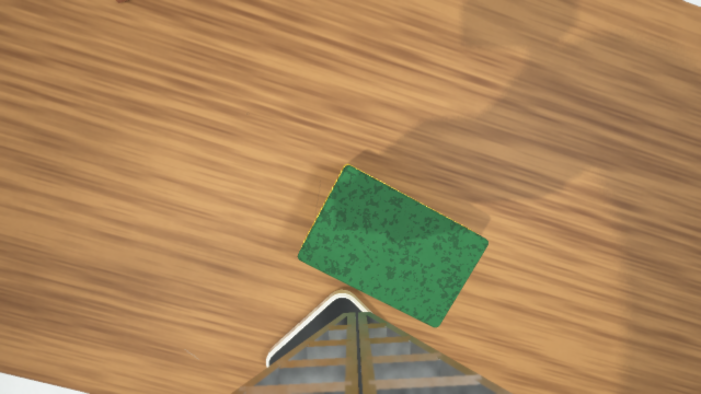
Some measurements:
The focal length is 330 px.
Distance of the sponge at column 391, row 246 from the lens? About 172 millimeters from the camera.
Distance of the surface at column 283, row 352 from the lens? About 199 millimeters from the camera.
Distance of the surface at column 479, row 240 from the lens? About 173 millimeters from the camera.
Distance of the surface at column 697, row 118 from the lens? About 196 millimeters from the camera.
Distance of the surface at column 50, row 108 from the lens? About 184 millimeters from the camera.
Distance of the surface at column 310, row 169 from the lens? About 193 millimeters from the camera.
